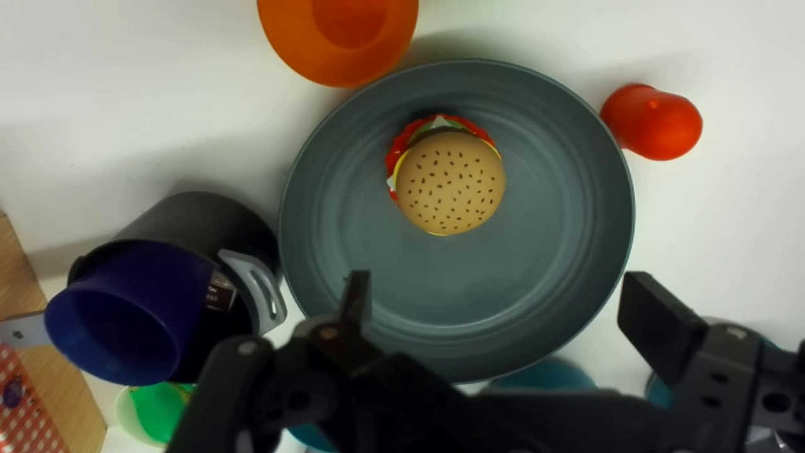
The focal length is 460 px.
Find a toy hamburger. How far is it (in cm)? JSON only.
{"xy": [450, 182], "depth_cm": 27.1}
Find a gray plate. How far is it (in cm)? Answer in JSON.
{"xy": [543, 245], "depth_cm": 36.4}
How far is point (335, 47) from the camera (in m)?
0.301
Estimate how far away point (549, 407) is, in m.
0.092
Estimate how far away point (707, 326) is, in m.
0.121
